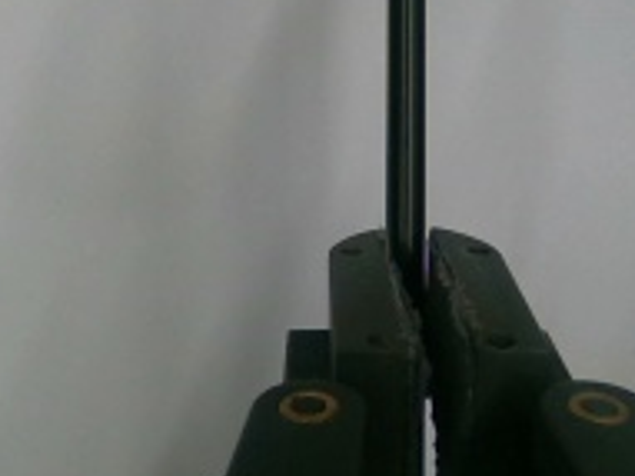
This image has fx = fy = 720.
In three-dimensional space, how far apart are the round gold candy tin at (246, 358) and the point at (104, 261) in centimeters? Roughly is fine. Not in this picture.
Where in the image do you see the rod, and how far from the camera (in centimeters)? (407, 48), 10 centimeters
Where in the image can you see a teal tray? Teal tray not visible.
